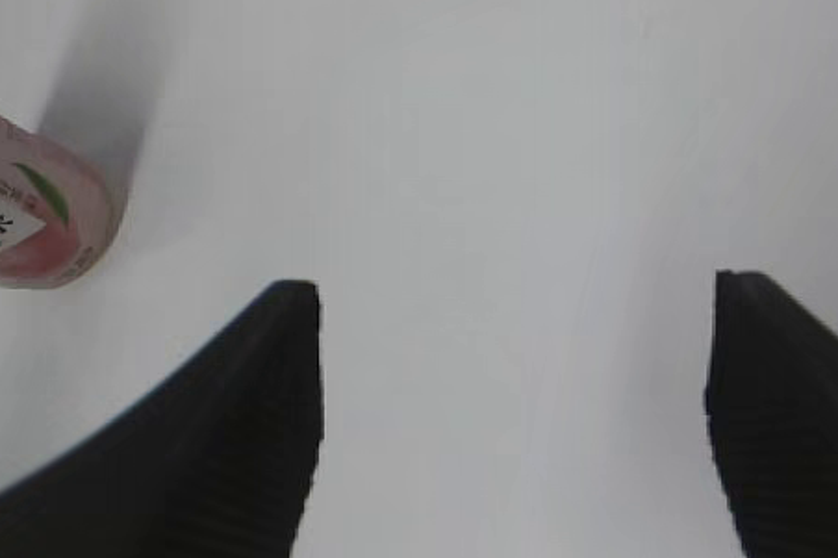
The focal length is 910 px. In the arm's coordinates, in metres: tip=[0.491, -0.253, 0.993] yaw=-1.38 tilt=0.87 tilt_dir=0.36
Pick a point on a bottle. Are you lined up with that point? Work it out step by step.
Bottle: pixel (21, 214)
Going straight down, the gripper lands at: (628, 479)
Offset right in the image: about -0.217 m
Offset up in the image: about 0.097 m
Image right, in the arm's axes = (cos(yaw), sin(yaw)) = (cos(-1.38), sin(-1.38)) = (0.190, -0.982)
Image up, in the arm's axes = (-sin(yaw), cos(yaw)) = (0.982, 0.190)
Move = offset right * image right + offset up * image up = -0.217 * (0.190, -0.982) + 0.097 * (0.982, 0.190) = (0.054, 0.232) m
Target = tip + move = (0.491, -0.253) + (0.054, 0.232) = (0.545, -0.021) m
Distance to move = sqrt(0.054^2 + 0.232^2) = 0.238 m
Lined up (within 0.02 m)? 0.238 >= 0.02, so no
